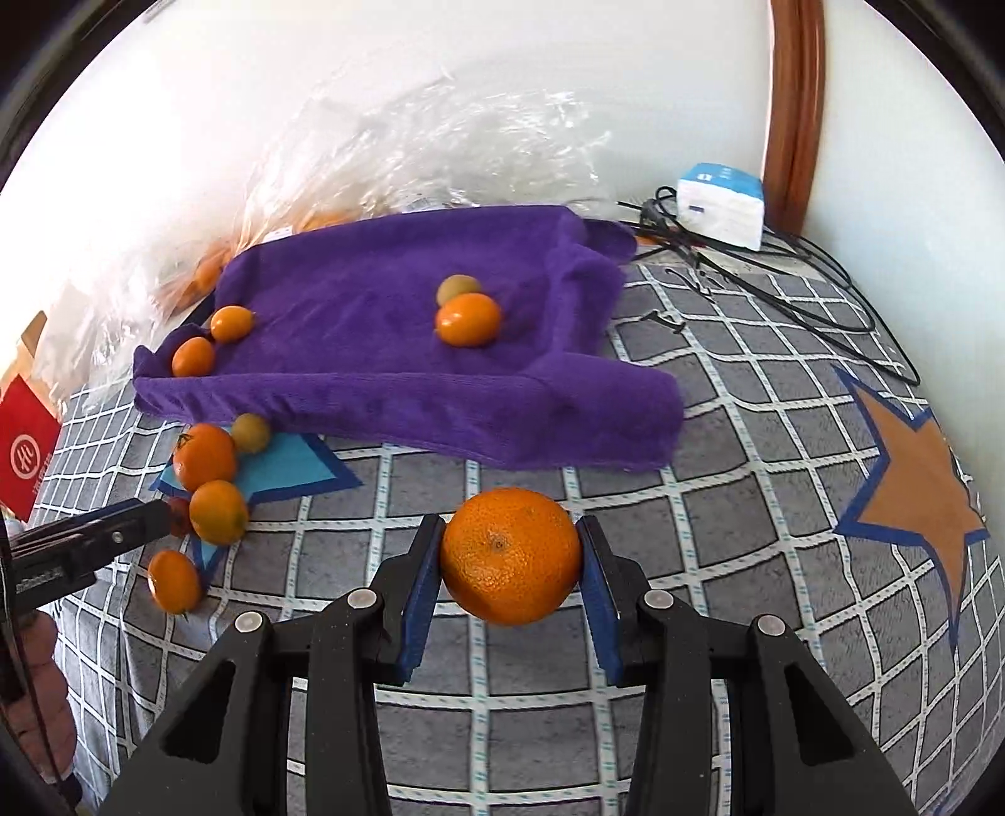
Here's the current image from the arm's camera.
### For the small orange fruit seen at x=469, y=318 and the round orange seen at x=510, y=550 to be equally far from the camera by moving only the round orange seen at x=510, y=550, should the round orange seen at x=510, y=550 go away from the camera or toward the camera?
Away from the camera.

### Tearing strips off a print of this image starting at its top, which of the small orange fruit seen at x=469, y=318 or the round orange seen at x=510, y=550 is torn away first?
The small orange fruit.

